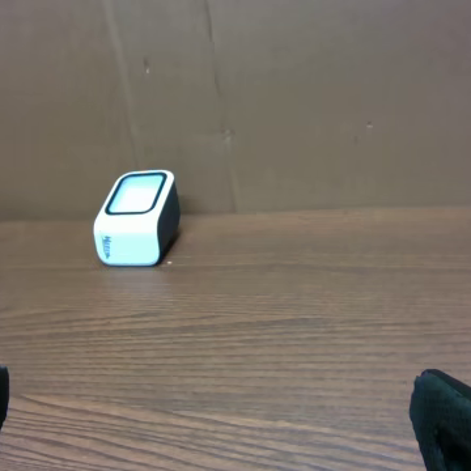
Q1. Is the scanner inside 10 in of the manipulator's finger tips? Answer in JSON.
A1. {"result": false}

